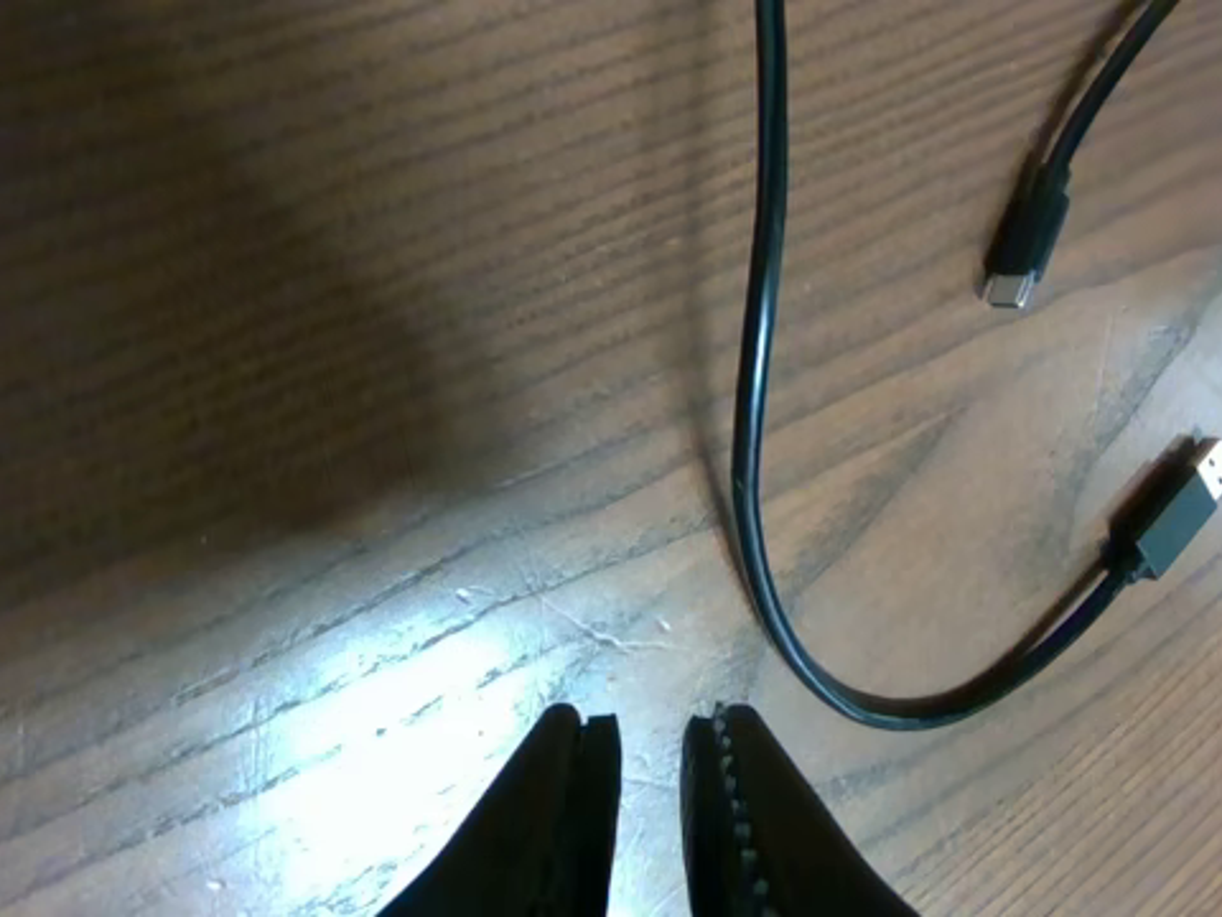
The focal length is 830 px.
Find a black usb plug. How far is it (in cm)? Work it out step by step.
Position in the image: (1182, 495)
Edge pixels: (1149, 482), (1202, 526)
Apparent size = √((1202 - 1149)² + (526 - 482)²) = 69 px
True size ≈ 1.8 cm
Depth = focal length · true size / apparent size = 830 · 1.8 / 69 = 21.7 cm
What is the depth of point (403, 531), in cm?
13.2
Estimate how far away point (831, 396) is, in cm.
16.3
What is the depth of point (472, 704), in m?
0.14
